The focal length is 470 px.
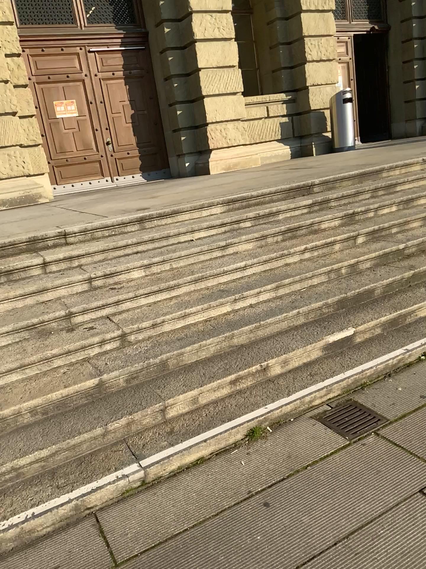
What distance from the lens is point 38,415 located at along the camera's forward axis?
8.68 feet

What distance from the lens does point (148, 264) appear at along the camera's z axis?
3.86m

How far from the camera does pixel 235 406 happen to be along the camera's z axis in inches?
110

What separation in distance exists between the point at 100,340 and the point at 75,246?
1.20 meters

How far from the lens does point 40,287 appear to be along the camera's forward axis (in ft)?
11.3

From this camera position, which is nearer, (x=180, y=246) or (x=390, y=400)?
(x=390, y=400)

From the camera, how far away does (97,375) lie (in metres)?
2.88

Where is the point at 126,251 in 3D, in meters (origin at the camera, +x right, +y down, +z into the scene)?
(-0.72, -0.23, 3.98)

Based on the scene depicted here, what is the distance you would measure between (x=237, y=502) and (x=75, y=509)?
0.77 metres

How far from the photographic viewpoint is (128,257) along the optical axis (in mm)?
3891

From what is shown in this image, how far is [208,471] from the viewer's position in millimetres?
2426

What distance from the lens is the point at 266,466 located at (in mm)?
2398

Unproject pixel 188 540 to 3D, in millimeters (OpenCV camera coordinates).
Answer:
(-99, 1103, 1985)

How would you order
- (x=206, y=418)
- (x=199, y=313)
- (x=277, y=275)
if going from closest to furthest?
(x=206, y=418)
(x=199, y=313)
(x=277, y=275)

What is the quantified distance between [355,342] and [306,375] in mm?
524

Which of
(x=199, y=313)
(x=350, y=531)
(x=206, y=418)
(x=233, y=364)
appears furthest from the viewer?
(x=199, y=313)

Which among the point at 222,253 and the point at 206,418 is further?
the point at 222,253

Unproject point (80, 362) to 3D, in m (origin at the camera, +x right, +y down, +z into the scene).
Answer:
(-0.83, 0.53, 2.96)

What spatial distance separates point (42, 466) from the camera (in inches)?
94.6

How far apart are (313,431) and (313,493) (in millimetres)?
512

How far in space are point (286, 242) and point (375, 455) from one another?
2.31 m

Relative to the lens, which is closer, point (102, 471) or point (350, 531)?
point (350, 531)

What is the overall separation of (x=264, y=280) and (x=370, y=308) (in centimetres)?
86
